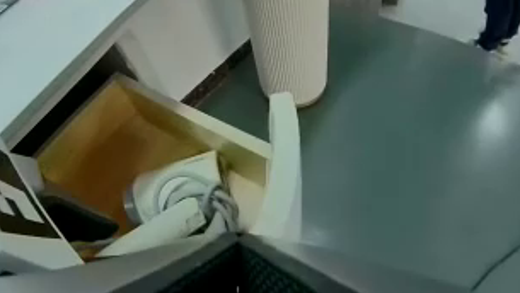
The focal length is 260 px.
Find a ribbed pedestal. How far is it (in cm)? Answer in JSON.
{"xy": [288, 4], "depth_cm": 67.5}
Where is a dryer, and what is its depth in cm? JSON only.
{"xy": [171, 193], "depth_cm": 24.7}
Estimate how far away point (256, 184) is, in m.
0.29
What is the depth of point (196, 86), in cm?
113.8
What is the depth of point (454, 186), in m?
0.68
